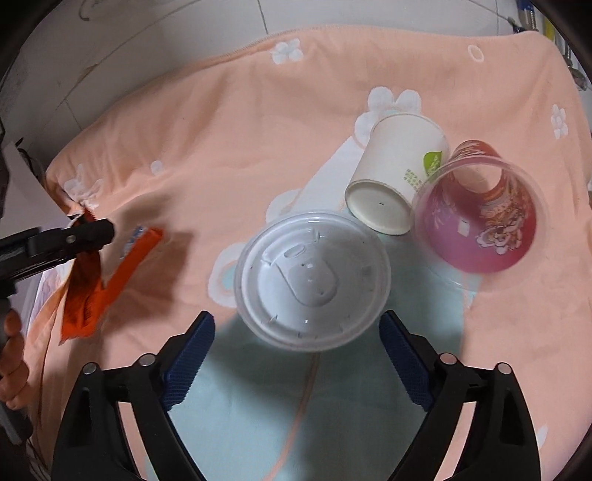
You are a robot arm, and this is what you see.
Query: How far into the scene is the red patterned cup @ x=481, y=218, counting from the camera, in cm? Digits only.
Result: 14.7
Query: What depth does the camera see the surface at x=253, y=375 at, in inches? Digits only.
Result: 4.8
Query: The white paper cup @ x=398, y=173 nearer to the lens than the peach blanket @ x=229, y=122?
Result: Yes.
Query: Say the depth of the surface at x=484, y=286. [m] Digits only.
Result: 0.119
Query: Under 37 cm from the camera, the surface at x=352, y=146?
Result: Yes.
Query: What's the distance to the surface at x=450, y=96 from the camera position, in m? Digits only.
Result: 0.168
